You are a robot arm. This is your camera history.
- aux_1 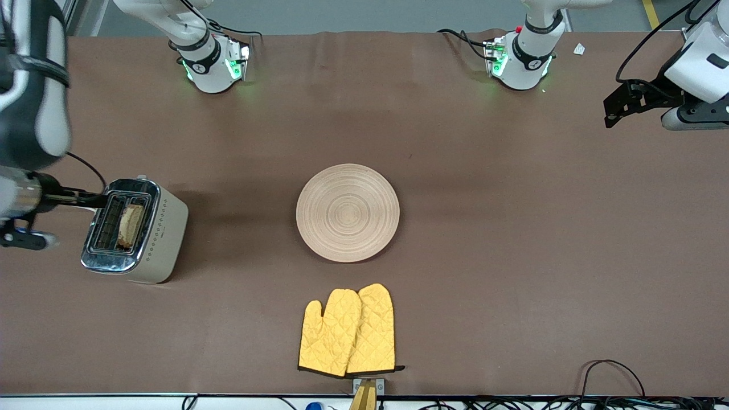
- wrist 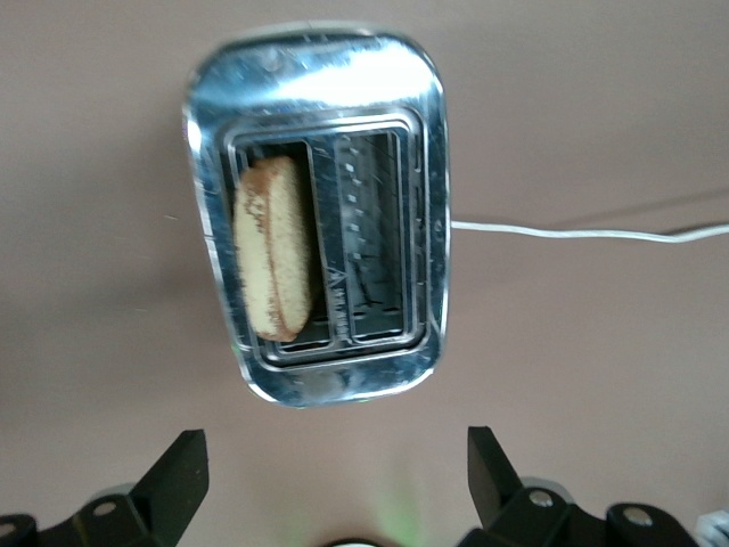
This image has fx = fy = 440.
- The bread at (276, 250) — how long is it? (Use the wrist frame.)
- roughly 0.106 m
